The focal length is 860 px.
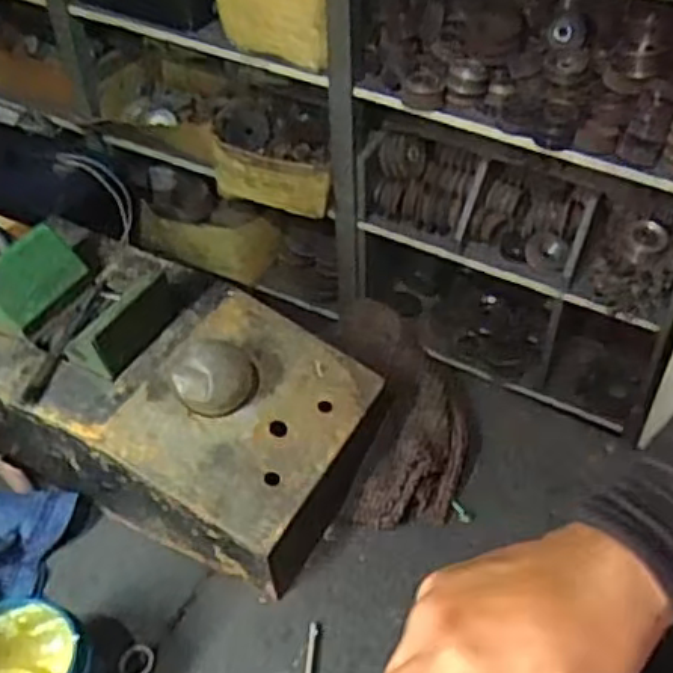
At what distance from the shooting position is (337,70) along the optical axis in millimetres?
1438

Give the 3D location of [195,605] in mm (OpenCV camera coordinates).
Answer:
(-107, 206, 659)

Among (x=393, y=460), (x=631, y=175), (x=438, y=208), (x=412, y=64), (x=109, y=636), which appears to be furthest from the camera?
(x=438, y=208)

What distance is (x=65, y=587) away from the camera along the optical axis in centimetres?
66.8

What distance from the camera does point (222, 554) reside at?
2.123ft

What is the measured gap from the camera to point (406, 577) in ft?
2.192

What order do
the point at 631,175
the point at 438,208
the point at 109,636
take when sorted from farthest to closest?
the point at 438,208
the point at 631,175
the point at 109,636

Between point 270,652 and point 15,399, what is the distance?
0.868 feet

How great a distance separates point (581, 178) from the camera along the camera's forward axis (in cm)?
144.8

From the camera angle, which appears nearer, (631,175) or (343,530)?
(343,530)

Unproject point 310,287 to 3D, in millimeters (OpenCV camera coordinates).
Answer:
(-56, -107, 1908)

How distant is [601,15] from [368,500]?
945mm

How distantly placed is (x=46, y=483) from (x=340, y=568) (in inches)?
10.04

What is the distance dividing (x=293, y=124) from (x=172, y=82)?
1.339 feet

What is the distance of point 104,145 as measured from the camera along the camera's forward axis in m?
1.898

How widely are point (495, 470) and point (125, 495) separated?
0.301 m

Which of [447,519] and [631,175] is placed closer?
[447,519]

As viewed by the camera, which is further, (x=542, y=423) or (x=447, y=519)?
(x=542, y=423)

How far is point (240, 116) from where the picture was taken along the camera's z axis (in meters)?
1.663

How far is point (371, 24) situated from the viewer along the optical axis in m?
1.445

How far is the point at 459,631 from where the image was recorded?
333mm

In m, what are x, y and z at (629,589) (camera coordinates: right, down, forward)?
(0.122, 0.105, 0.347)

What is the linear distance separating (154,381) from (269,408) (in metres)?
0.089
